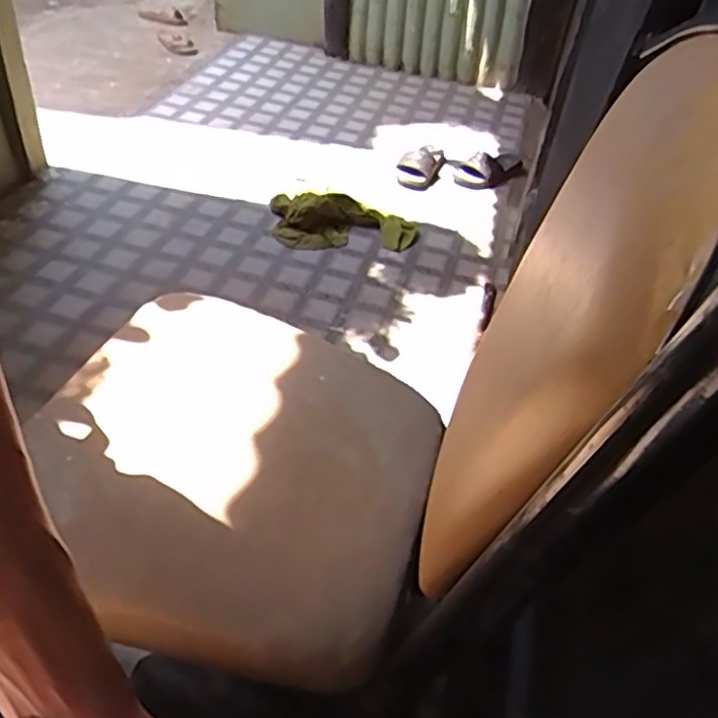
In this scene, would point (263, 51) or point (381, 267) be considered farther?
point (263, 51)

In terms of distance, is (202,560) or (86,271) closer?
(202,560)

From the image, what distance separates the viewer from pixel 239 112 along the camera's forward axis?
2210 millimetres

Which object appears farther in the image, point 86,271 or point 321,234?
point 321,234

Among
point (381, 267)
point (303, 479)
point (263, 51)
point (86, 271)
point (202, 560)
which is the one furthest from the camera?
point (263, 51)

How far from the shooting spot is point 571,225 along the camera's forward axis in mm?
432

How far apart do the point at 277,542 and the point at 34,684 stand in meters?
0.236

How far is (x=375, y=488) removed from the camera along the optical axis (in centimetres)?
58.4

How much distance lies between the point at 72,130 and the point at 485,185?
132.0 cm

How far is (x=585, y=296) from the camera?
38.2cm

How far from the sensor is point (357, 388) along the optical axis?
0.685 m

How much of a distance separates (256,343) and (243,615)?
0.943ft

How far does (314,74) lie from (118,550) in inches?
91.93

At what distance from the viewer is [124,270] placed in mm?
1577

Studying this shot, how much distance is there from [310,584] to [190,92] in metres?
2.136

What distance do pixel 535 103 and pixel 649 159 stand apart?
2361 millimetres

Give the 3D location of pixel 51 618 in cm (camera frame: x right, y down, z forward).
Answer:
(-14.0, 11.8, 31.1)

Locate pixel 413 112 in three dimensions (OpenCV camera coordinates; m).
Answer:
(0.188, -0.848, 2.348)

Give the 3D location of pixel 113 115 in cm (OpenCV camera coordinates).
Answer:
(-77.8, -77.1, 215.0)

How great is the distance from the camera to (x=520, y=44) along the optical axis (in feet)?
7.895

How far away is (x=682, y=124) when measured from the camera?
1.023 feet

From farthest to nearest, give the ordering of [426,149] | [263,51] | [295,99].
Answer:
[263,51] > [295,99] > [426,149]

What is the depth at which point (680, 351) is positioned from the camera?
22.7 cm
